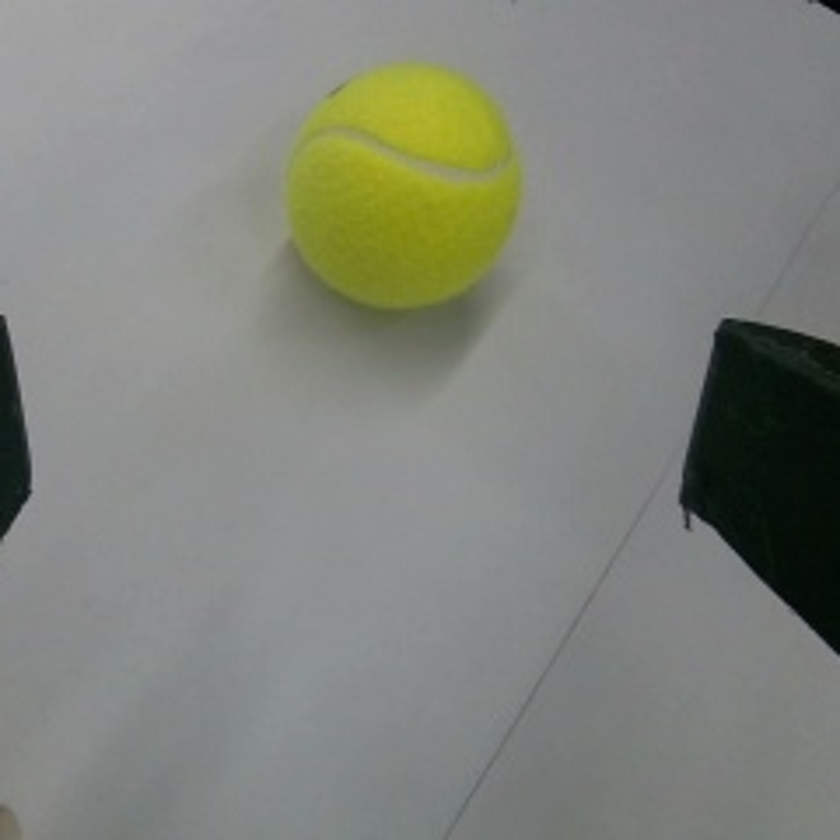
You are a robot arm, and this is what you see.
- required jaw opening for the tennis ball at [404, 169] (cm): 6.1
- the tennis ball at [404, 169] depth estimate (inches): 7.4
